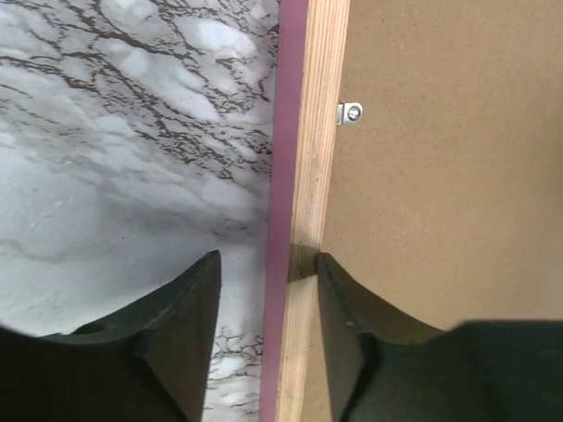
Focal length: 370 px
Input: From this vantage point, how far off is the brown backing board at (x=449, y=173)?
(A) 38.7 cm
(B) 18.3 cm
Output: B
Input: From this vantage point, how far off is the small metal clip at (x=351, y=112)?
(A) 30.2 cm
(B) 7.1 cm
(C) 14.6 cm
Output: C
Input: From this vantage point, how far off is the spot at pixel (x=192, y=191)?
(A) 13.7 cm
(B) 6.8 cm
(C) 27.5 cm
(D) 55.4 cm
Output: A
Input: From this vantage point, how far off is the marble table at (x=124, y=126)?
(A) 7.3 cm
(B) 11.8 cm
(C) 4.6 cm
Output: B
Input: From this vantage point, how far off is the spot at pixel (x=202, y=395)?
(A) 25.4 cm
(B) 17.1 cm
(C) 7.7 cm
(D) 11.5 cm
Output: D
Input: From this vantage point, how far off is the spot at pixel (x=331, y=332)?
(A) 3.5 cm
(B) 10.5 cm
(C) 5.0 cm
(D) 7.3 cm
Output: B
